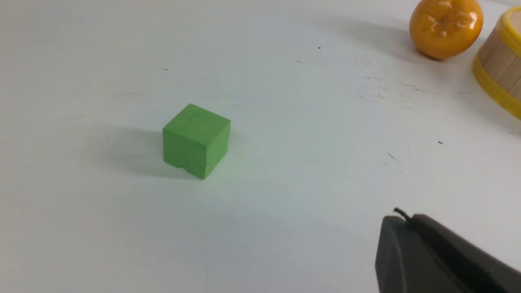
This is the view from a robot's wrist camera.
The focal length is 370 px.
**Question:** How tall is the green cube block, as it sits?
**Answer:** 33 millimeters

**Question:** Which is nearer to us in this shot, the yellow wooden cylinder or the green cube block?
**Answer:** the green cube block

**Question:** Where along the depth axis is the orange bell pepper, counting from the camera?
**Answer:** 432 millimeters

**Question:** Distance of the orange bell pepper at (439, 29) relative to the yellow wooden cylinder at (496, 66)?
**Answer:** 77 millimeters

